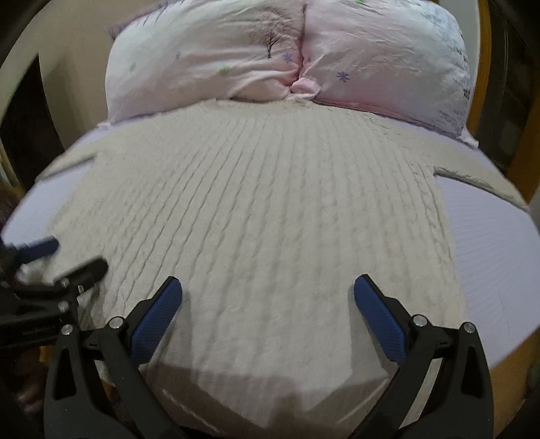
Depth estimate for point (328,220), please. (Unit: centimetres) Just the number.
18.0
How far does point (347,176) sit from point (253,147) (centimetres)? Just the number.
13.1
Measure how much further back point (253,76) is relative to point (166,356). (Unit: centimetres) Just the number.
24.8
Is point (429,306) further away from the camera than point (347,176)? True or false?
false
